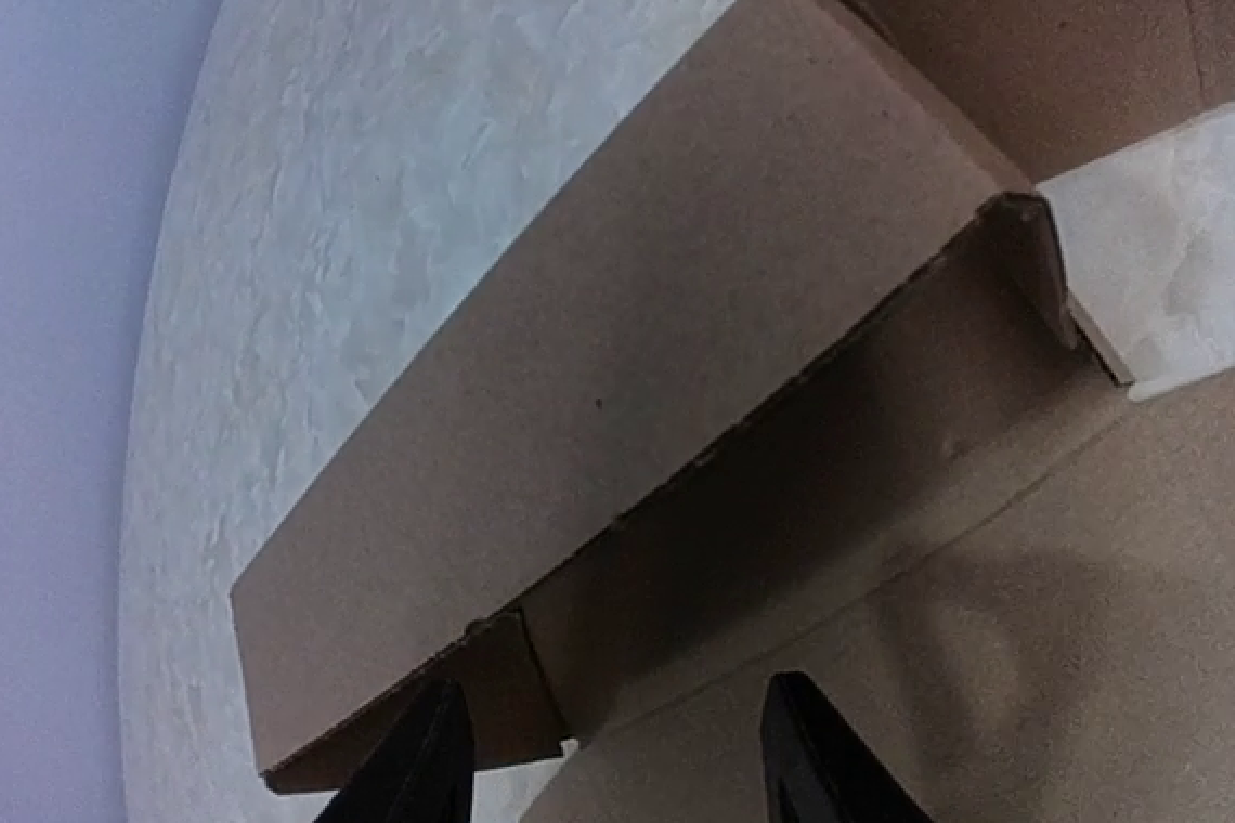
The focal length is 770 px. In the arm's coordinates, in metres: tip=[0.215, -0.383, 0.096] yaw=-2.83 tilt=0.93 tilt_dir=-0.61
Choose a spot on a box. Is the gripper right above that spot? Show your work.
Box: pixel (772, 356)
Spot straight below the gripper: (855, 617)
Offset right in the picture ≈ 0.033 m (measured parallel to the ground, though from here the point appears left of the landing spot)
Offset up in the picture ≈ 0.041 m
Picture right, in the arm's axes = (cos(yaw), sin(yaw)) = (cos(-2.83), sin(-2.83)) = (-0.952, -0.307)
Picture up, in the arm's axes = (-sin(yaw), cos(yaw)) = (0.307, -0.952)
Move = offset right * picture right + offset up * picture up = 0.033 * (-0.952, -0.307) + 0.041 * (0.307, -0.952) = (-0.019, -0.049) m
New position = tip + move = (0.215, -0.383) + (-0.019, -0.049) = (0.196, -0.432) m
Length of the move = sqrt((-0.019)^2 + (-0.049)^2) = 0.053 m
Lined up (within 0.02 m)? 0.053 >= 0.02, so no
